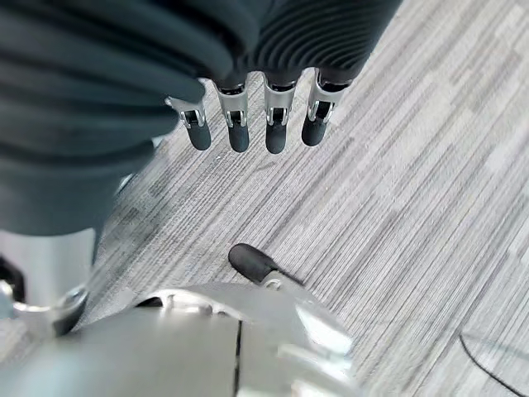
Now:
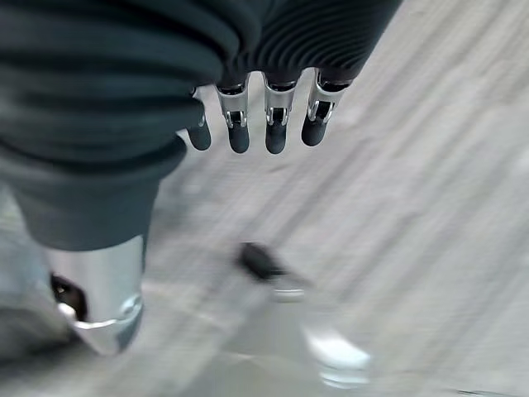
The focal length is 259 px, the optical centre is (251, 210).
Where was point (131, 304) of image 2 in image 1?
on the gripper
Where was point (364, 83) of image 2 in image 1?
hidden
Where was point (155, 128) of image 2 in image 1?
on the gripper
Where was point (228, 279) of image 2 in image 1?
[215, 285]
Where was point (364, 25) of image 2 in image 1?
on the gripper
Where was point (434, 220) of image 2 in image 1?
[419, 216]
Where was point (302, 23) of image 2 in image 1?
on the gripper
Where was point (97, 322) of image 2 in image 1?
on the gripper
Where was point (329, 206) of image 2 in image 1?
[318, 203]
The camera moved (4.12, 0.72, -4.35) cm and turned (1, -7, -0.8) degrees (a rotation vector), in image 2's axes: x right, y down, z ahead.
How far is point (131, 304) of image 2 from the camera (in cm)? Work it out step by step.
In image 1: it moves with the camera, so can't triangulate
Depth by eye ≈ 7.4 cm
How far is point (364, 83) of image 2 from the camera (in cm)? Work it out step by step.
In image 1: hidden, so can't triangulate
Depth by eye ≈ 65.8 cm
